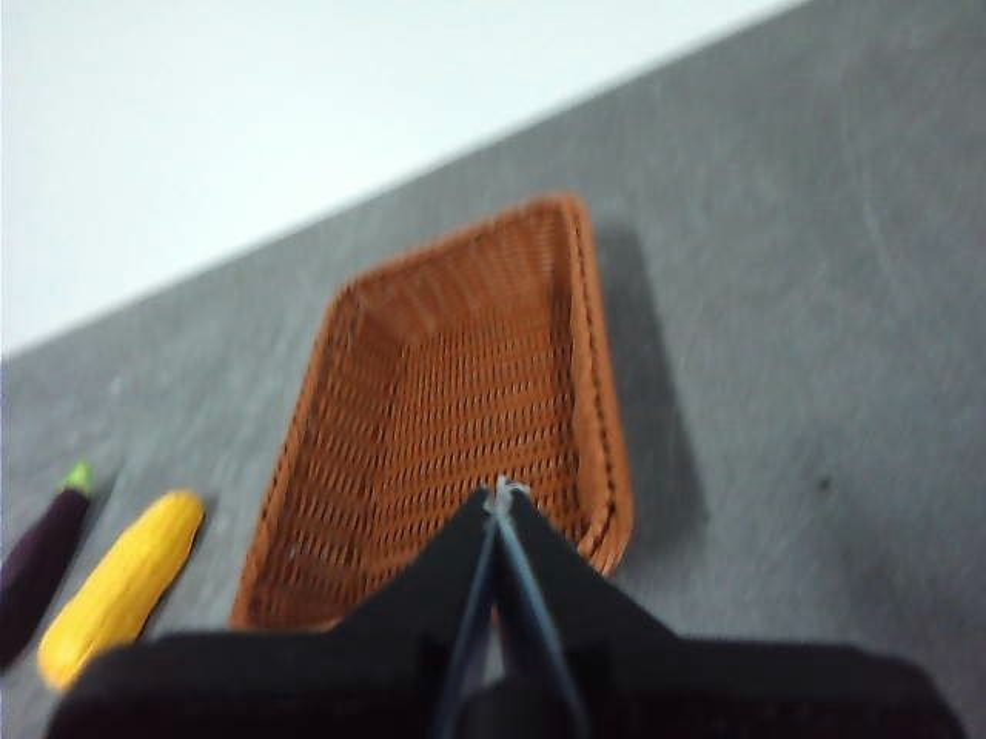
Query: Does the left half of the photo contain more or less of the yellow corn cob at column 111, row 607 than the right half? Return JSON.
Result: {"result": "more"}
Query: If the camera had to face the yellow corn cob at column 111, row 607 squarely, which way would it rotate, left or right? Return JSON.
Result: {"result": "left"}
